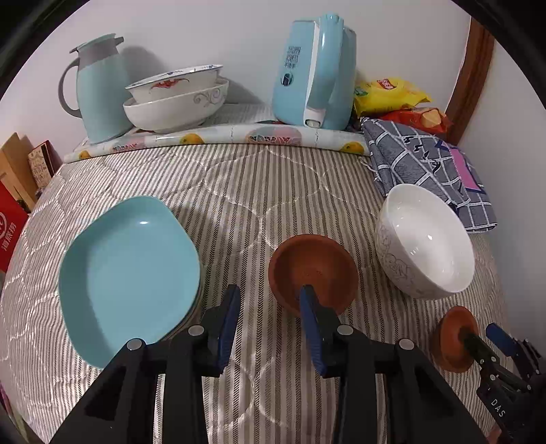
I'd like the distance from the camera to the light blue square plate located at (130,273). I need it in centimetres.
16.3

I'd like the distance from the camera to the white bowl located at (425,239). I need it in centimetres.
19.1

I'd like the distance from the camera to the brown bowl located at (312,270). I need it in centimetres.
17.9

I'd like the distance from the camera to the spot at (257,403). I need it in centimetres.
12.3

I'd like the distance from the camera to the spot at (125,294). I need it in centimetres.
15.2

I'd like the distance from the camera to the spot at (433,184). I need it in centimetres.
18.8

